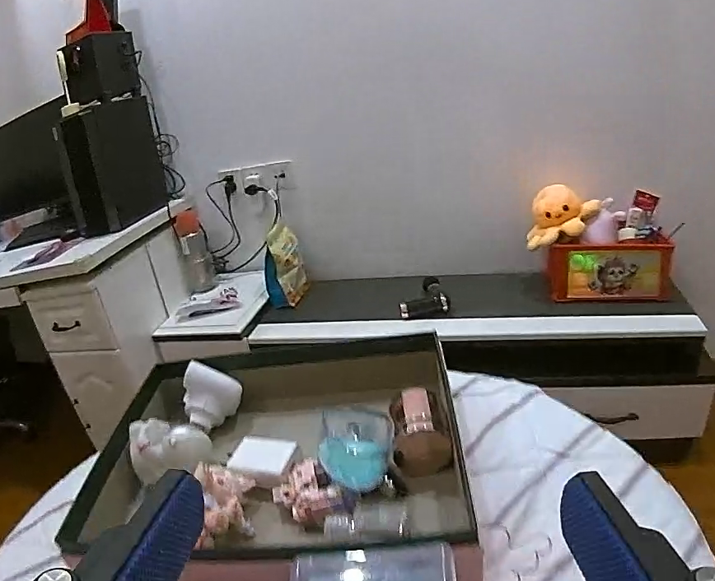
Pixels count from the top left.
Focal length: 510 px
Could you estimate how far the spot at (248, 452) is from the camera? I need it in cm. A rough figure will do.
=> roughly 38 cm
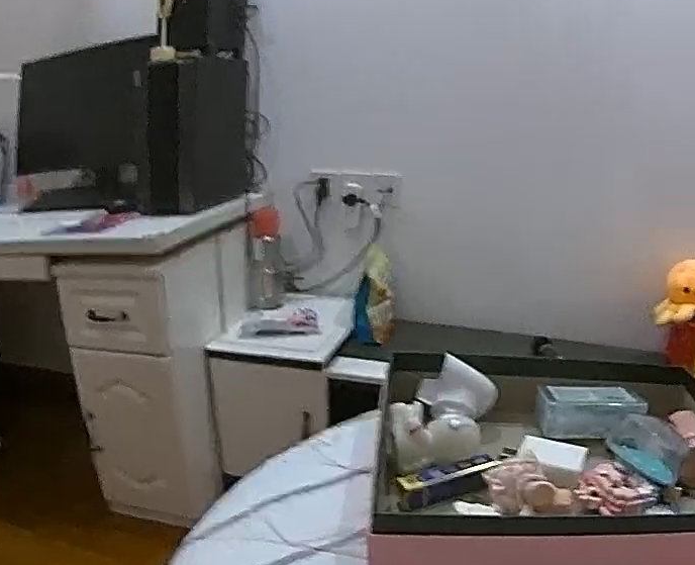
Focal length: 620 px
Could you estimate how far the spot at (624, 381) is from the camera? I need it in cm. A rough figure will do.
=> roughly 52 cm
